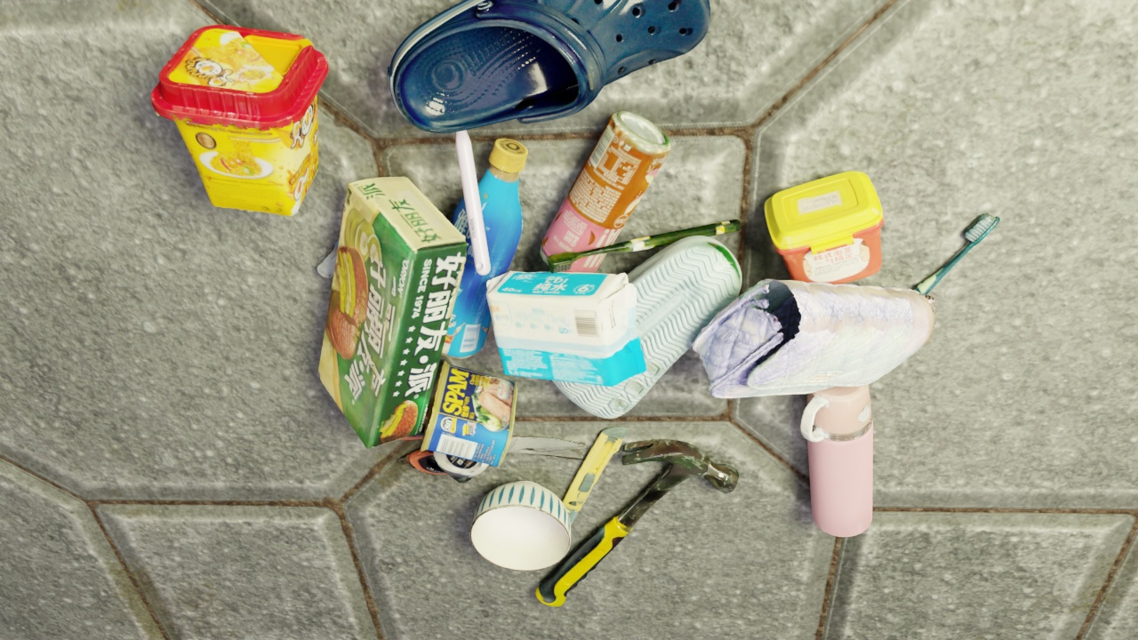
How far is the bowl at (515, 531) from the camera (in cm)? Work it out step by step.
Opposite edges: (471, 528), (571, 528)
Real span across the line of sight ≈ 11.8 cm
Apparent span = 571 − 471 = 100 px
Focal length ≈ 820 px
Depth = focal length × real span / apparent span = 820 × 11.8 / 100 = 96.8 cm
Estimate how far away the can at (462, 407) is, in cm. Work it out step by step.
Opposite edges: (482, 373), (461, 458)
Real span across the line of sight ≈ 9.0 cm
Apparent span = √((482 − 461)² + (458 − 373)²) = 88 px
Depth = focal length × real span / apparent span = 820 × 9.0 / 88 = 83.9 cm
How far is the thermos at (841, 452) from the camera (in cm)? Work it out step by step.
Opposite edges: (833, 387), (846, 537)
Real span across the line of sight ≈ 15.8 cm
Apparent span = √((846 − 833)² + (537 − 387)²) = 151 px
Depth = focal length × real span / apparent span = 820 × 15.8 / 151 = 85.8 cm
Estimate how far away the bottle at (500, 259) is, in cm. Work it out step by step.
Opposite edges: (495, 141), (482, 348)
Real span across the line of sight ≈ 19.0 cm
Apparent span = √((495 − 482)² + (348 − 141)²) = 207 px
Depth = focal length × real span / apparent span = 820 × 19.0 / 207 = 75.3 cm
